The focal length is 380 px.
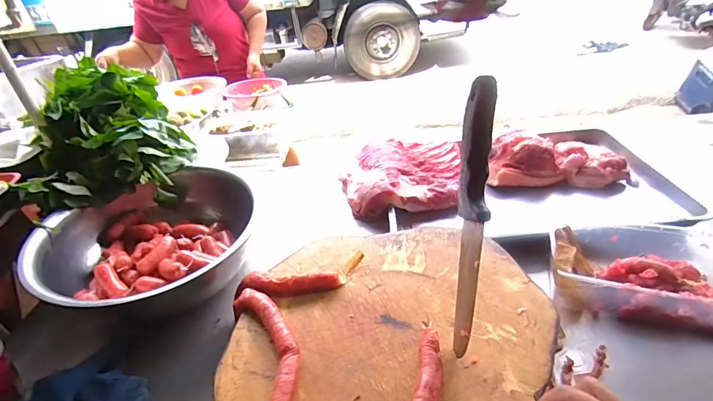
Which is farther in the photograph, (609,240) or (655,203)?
(655,203)

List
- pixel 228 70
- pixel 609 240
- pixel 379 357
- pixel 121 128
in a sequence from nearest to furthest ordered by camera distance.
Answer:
pixel 379 357
pixel 609 240
pixel 121 128
pixel 228 70

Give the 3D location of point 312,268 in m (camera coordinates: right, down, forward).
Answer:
(-0.069, 0.106, 0.589)

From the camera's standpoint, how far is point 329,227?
0.853 m

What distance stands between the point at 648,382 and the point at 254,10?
1.735m

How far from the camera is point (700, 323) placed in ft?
1.737

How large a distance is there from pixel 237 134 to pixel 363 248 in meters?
0.646

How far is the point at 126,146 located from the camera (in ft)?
2.348

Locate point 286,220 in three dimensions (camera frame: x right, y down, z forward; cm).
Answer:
(-16.1, 4.6, 87.5)

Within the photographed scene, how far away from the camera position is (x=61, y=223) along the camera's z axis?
67.6 cm

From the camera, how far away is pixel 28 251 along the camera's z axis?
0.607 metres

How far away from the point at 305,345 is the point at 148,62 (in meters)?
1.544

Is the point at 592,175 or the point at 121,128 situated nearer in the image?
the point at 121,128

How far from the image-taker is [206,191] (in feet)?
2.661

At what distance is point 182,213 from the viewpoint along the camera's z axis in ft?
2.620

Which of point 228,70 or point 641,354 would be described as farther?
point 228,70

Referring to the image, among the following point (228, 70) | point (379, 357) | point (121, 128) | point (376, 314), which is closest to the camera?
point (379, 357)

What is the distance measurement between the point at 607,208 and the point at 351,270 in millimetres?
666

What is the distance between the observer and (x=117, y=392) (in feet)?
1.672

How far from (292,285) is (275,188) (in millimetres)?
466

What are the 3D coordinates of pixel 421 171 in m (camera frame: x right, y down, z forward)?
(0.148, -0.065, 0.866)

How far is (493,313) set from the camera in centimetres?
49.7

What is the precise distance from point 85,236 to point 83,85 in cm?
31.3
